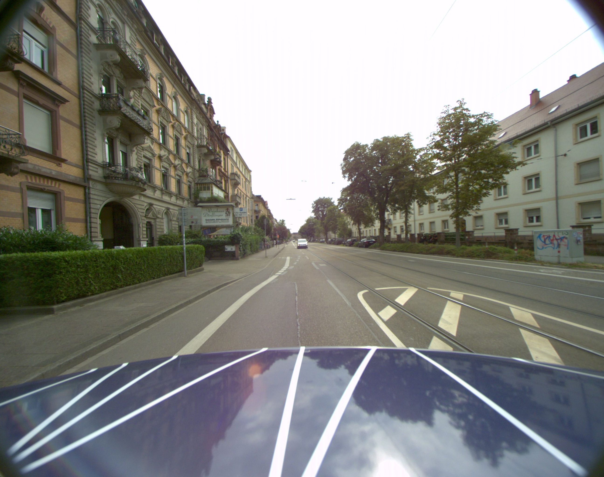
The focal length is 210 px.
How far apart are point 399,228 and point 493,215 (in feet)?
65.3

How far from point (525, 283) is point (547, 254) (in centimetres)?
546

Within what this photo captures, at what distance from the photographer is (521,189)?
19.9m

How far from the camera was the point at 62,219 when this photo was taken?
9668 millimetres

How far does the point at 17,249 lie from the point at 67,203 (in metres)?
4.09

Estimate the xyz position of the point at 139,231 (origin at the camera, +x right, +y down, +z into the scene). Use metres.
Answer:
(-11.12, -0.67, 14.44)

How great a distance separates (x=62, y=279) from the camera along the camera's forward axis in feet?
15.3

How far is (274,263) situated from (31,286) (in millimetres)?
11588

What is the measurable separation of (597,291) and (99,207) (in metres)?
19.8

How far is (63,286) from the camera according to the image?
15.3ft

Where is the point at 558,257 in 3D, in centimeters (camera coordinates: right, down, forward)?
(1098, 71, 913)

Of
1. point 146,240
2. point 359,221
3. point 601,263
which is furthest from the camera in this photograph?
point 359,221

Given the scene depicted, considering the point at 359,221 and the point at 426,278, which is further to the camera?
the point at 359,221

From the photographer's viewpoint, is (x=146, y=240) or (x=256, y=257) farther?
(x=256, y=257)

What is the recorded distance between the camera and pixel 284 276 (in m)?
9.58

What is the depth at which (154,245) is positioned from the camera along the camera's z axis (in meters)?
16.2

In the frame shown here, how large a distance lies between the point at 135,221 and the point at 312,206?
56.3 metres

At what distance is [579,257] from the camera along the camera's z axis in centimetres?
1119

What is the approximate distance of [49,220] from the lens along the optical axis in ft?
30.8

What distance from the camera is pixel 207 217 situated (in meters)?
17.1

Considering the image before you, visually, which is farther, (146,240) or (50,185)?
(146,240)

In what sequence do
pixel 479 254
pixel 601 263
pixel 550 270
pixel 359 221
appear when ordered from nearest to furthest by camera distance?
1. pixel 550 270
2. pixel 601 263
3. pixel 479 254
4. pixel 359 221

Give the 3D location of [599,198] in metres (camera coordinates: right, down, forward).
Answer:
(20.76, -2.93, 14.83)
